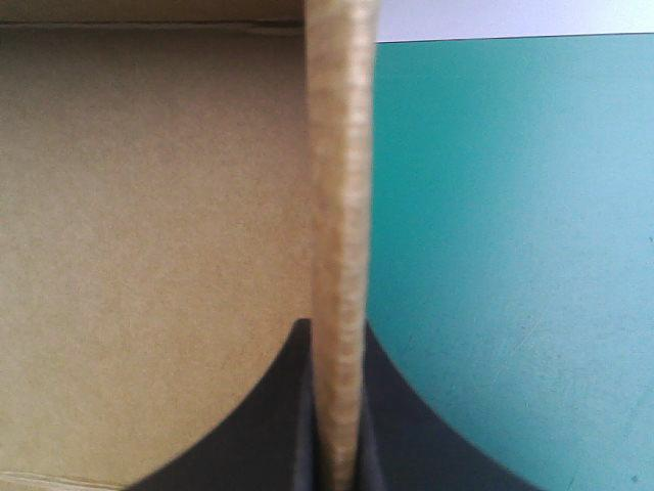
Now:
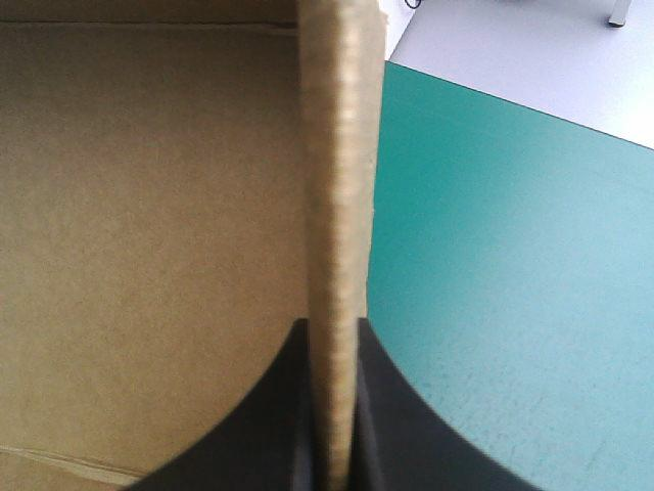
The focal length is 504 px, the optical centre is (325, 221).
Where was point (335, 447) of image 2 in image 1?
moved
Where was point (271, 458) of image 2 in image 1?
on the gripper
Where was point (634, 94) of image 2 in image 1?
out of view
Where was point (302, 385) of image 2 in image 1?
on the gripper
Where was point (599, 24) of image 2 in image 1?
out of view
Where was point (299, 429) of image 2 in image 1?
on the gripper
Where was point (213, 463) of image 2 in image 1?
on the gripper
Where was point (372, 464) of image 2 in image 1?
on the gripper
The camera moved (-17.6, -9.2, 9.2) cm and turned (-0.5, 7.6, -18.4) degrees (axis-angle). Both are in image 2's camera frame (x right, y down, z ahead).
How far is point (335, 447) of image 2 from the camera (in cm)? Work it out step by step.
Match in image 1: it moved, so can't triangulate
Depth by eye ≈ 8.7 cm
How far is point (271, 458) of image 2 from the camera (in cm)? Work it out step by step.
Match in image 1: it moves with the camera, so can't triangulate
Depth by eye ≈ 6.5 cm
